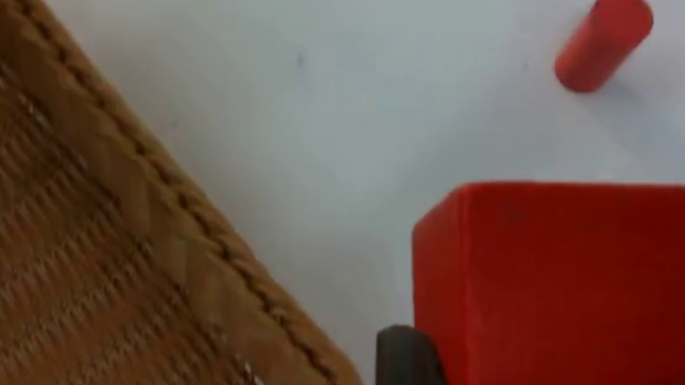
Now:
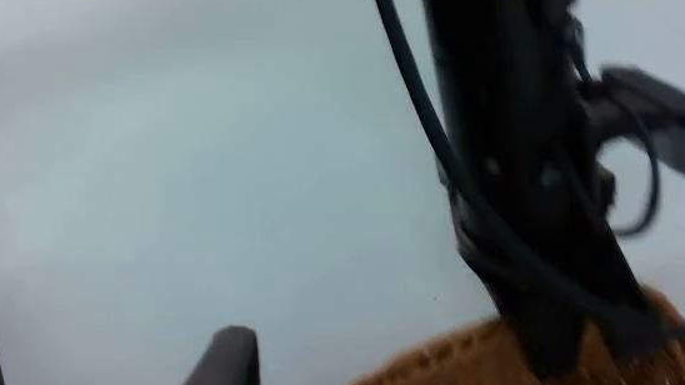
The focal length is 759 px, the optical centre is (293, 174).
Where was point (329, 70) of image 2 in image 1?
out of view
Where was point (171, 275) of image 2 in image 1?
out of view
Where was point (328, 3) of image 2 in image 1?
out of view
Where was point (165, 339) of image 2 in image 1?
out of view
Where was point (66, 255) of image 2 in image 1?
out of view
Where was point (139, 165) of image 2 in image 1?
out of view
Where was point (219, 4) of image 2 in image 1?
out of view
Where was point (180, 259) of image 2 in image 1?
out of view
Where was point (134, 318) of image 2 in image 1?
out of view
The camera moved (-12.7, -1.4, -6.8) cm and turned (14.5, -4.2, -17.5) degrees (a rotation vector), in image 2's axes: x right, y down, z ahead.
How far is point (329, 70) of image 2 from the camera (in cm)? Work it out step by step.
In image 1: out of view, so can't triangulate
Estimated depth: about 56.6 cm
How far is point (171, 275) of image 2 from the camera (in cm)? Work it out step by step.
In image 1: out of view, so can't triangulate
Estimated depth: about 47.2 cm
